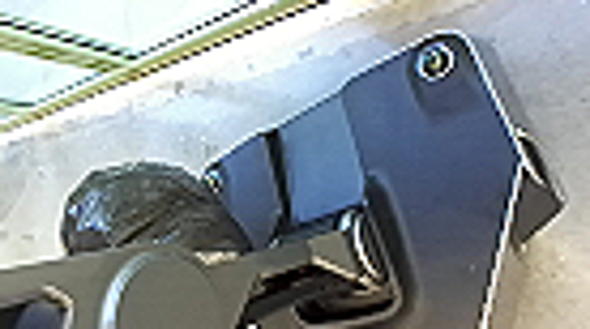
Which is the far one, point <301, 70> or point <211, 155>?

point <211, 155>

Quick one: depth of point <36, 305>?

~25 cm

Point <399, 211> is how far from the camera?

~59 cm

